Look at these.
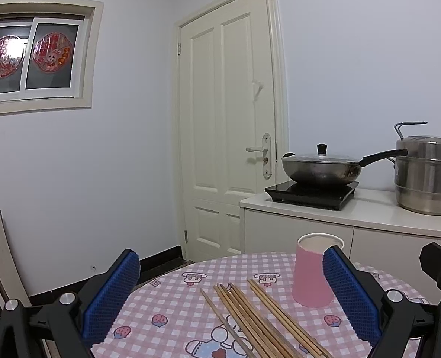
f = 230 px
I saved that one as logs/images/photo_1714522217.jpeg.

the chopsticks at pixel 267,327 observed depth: 0.28 m.
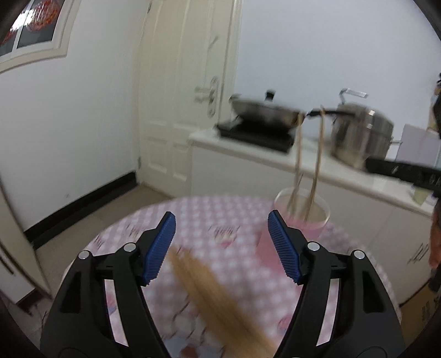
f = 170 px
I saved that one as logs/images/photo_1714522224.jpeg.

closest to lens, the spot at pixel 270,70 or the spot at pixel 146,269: The spot at pixel 146,269.
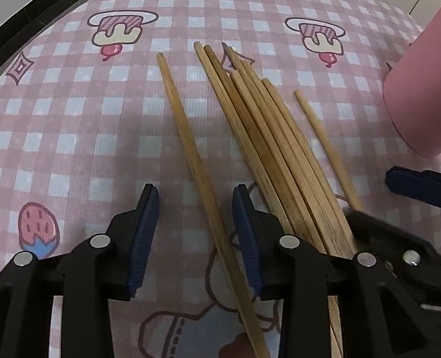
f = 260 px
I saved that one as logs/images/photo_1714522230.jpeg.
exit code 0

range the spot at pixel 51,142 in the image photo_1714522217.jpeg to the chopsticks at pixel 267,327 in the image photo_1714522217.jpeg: 1.49 m.
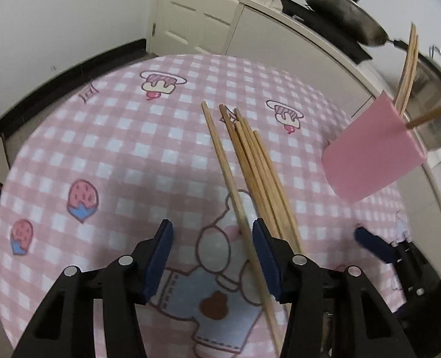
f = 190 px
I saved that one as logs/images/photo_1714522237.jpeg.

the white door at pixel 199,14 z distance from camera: 0.87 m.
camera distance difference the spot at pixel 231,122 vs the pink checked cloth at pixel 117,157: 0.05 m.
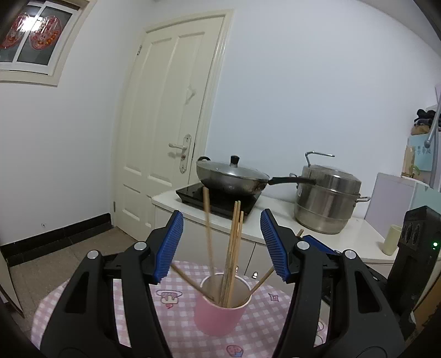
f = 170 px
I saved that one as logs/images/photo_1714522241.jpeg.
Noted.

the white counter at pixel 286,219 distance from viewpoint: 0.63 m.
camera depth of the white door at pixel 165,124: 1.12 m.
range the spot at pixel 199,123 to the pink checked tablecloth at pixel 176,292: 0.92 m.
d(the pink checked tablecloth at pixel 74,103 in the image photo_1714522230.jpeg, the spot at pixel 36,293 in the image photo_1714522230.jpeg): 0.11 m.
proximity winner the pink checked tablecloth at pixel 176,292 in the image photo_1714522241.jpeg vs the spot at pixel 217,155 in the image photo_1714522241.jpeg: The pink checked tablecloth at pixel 176,292 in the image photo_1714522241.jpeg.
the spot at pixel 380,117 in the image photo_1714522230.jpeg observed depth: 0.16 m.
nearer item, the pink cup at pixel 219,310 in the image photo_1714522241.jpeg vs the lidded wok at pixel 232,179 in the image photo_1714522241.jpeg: The pink cup.
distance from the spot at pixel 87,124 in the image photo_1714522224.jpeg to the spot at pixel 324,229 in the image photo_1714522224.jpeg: 1.54 m.
